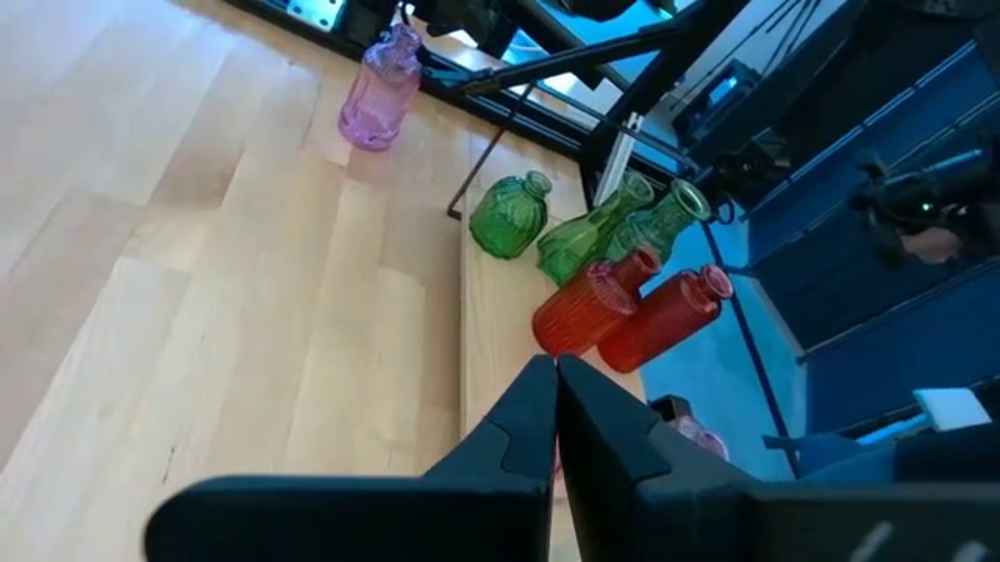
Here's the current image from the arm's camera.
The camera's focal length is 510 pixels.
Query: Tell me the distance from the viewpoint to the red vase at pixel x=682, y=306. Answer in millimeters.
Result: 432 millimeters
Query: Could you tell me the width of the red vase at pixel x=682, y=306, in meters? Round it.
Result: 0.05 meters
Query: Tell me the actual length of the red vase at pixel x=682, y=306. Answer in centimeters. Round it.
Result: 14 centimeters
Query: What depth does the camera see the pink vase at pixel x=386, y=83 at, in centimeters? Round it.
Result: 51 centimeters
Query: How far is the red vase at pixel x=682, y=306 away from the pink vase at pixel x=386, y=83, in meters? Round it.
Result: 0.36 meters
